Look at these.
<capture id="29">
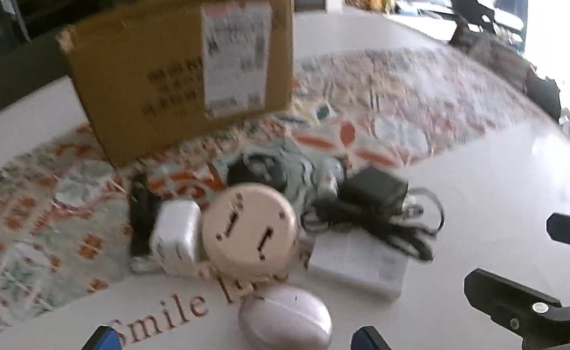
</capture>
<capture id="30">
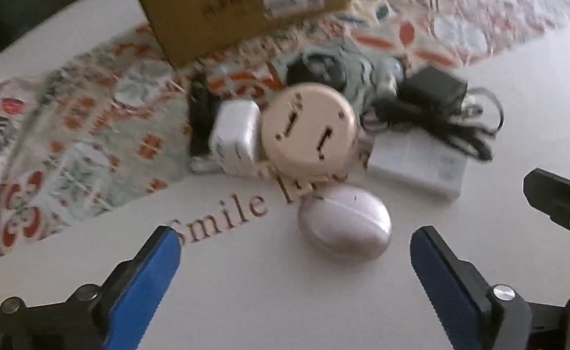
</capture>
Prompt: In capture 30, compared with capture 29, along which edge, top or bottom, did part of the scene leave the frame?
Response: top

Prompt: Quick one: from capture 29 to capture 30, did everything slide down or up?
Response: up

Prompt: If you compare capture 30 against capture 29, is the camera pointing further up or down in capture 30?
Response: down

